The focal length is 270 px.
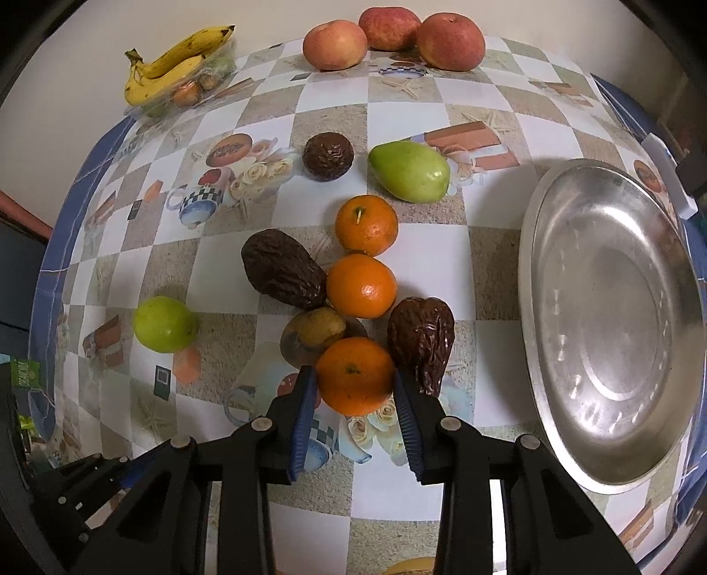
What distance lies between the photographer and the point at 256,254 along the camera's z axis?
0.142 metres

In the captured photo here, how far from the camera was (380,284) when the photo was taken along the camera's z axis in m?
0.130

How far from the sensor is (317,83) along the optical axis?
0.214 meters

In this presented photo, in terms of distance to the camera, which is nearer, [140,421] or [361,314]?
[361,314]

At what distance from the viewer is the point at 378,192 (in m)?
0.175

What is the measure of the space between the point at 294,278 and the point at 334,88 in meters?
0.210

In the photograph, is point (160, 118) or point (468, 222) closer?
point (468, 222)

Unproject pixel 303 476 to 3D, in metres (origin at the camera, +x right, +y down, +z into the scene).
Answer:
(-0.029, 0.103, 0.138)

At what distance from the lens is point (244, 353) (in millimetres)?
162

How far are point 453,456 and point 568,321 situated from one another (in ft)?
0.437

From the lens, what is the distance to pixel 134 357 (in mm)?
177

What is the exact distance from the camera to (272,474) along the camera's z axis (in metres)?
0.064

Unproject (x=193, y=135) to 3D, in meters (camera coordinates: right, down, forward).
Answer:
(-0.186, -0.198, 0.232)

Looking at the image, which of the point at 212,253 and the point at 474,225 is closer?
the point at 474,225

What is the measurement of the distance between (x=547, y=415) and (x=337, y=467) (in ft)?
0.385

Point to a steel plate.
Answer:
[614, 464]

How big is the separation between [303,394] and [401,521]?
110 millimetres

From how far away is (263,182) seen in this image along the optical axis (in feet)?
0.634

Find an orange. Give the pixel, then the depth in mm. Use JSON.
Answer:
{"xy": [354, 375], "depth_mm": 120}
